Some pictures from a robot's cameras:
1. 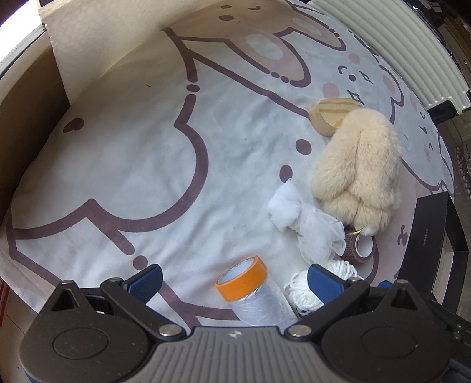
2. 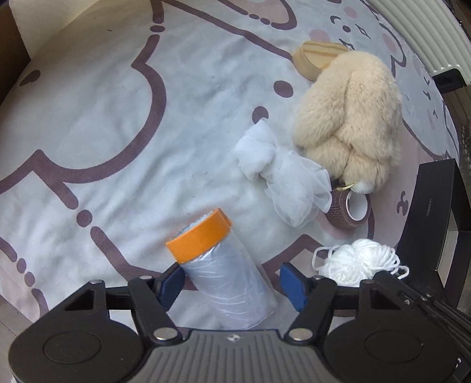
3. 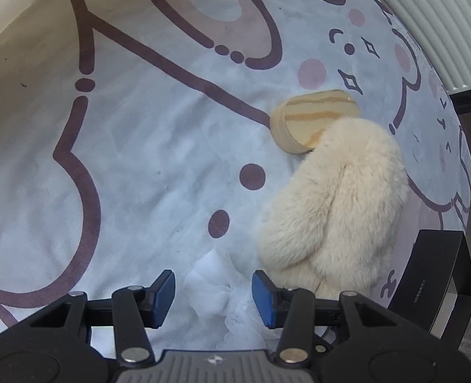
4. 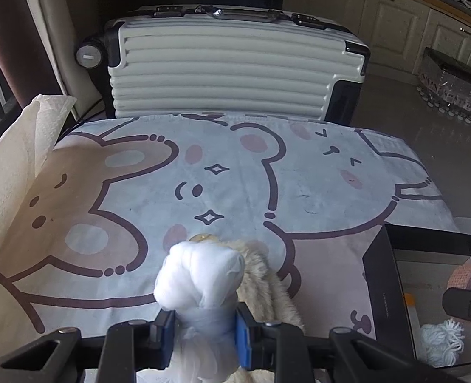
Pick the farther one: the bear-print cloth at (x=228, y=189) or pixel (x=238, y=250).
I'd go with the bear-print cloth at (x=228, y=189).
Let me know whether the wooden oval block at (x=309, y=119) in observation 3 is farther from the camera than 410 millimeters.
No
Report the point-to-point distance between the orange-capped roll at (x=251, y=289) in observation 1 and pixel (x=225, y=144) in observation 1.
About 141 millimeters, straight-line.
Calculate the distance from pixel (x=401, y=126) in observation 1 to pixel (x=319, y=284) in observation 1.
Straight line: 410 millimeters.
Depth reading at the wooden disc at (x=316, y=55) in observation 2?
I'd say 203 millimeters.
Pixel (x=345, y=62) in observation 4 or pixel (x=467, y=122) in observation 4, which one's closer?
Should be pixel (x=345, y=62) in observation 4.
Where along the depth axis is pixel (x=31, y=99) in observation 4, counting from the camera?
About 491 millimeters.
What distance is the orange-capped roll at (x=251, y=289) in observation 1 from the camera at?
It's roughly 164 millimeters from the lens.
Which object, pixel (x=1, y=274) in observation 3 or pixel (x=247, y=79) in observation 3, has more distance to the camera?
The farther one is pixel (x=247, y=79) in observation 3.
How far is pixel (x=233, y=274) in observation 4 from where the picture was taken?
Its depth is about 129 millimeters.
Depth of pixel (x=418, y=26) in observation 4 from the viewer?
Estimated at 1205 millimeters.
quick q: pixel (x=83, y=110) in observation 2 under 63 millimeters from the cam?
No
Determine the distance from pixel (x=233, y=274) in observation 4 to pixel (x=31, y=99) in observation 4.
Close to 566 millimeters.
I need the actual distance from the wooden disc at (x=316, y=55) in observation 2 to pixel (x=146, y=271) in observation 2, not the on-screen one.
Straight line: 261 millimeters.
